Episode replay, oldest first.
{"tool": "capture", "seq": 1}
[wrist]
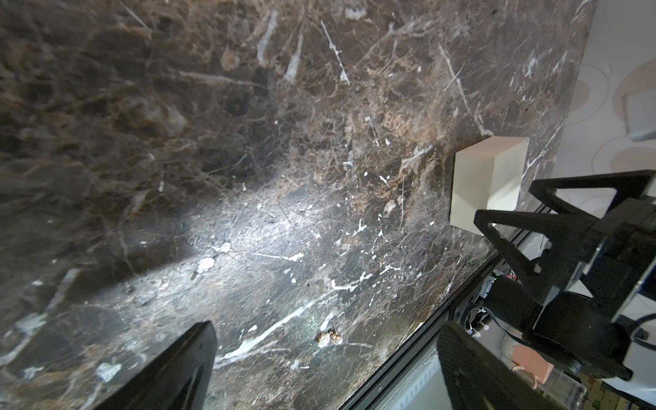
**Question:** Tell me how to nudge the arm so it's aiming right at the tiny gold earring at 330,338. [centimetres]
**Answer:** right by 0.5 cm, down by 10.0 cm

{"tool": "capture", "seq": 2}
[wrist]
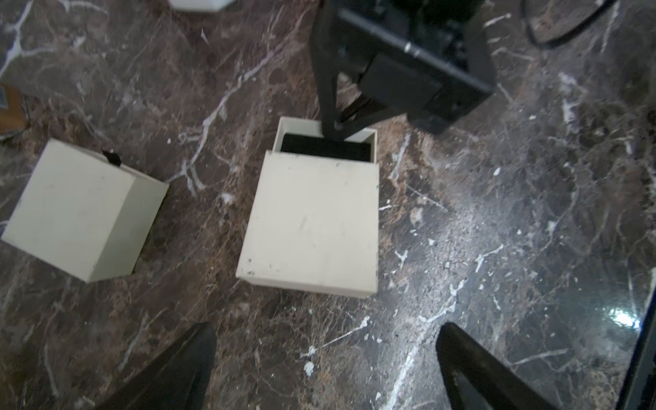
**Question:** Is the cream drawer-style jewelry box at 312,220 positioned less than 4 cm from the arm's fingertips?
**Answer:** no

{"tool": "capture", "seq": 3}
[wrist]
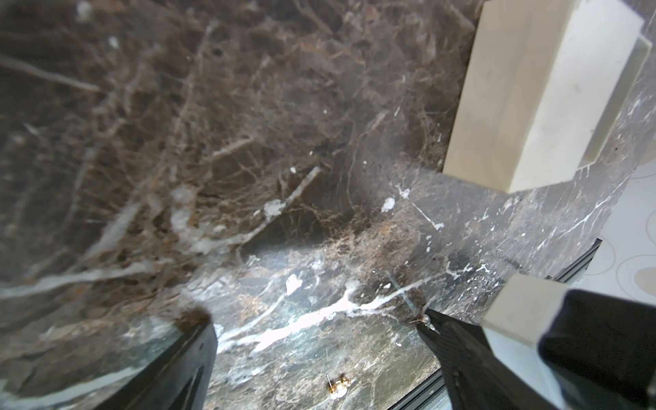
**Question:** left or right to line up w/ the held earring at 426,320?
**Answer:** right

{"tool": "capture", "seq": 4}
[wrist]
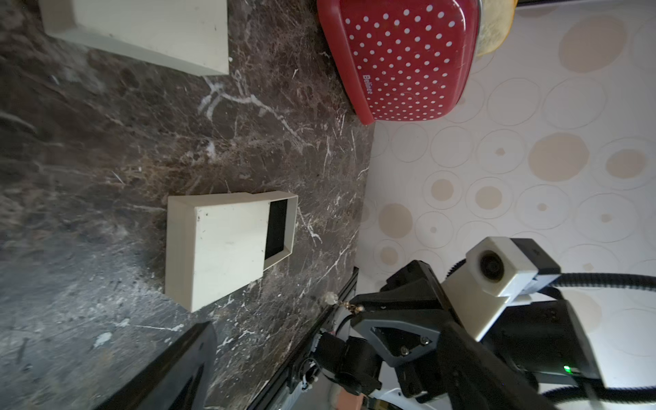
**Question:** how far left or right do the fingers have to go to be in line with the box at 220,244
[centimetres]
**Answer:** left by 8.4 cm

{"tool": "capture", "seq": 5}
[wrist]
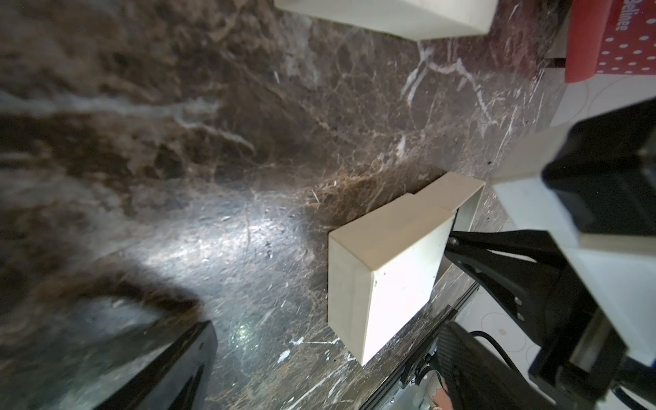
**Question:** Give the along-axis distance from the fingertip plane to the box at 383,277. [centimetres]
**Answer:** about 2.7 cm

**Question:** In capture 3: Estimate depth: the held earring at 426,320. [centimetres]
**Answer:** about 20.0 cm

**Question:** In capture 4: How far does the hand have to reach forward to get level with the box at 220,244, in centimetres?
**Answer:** about 9.0 cm

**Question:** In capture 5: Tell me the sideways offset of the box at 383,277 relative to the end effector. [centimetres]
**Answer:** right by 3.0 cm

